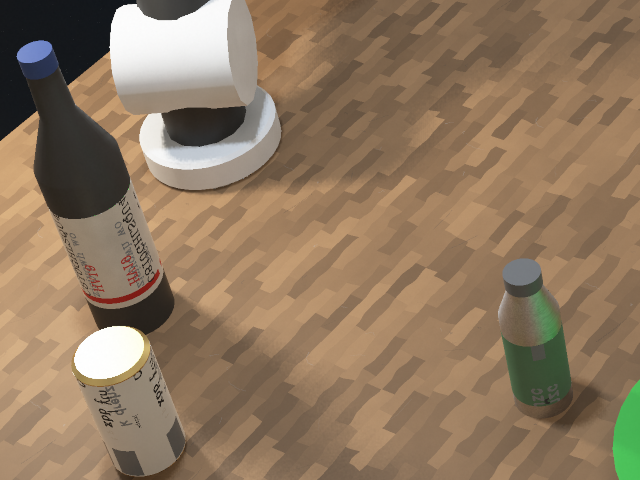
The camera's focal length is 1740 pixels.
Tell which is farther away: the spot at x=339, y=254 or the spot at x=566, y=468.
The spot at x=339, y=254.
Along the viewing direction, how far away is the can at x=129, y=400 (meters)?
Approx. 1.39 meters.
Tell me the distance between the camera and the bottle at x=94, y=204. Give it in meters.
Approx. 1.48 meters.
Tell me the distance between the camera and the spot at x=51, y=116. Give it in meters.
Approx. 1.44 meters.
The spot at x=223, y=97 — depth (meters)?
Approx. 1.66 meters.
Depth to the spot at x=175, y=45, please. Give it in meters.
Approx. 1.64 meters.
How far off is the spot at x=122, y=253 from whoever took this picture (meters)?
Approx. 1.52 meters.
Please report the distance between the lens and the spot at x=531, y=357. Give it in meters.
Approx. 1.37 meters.
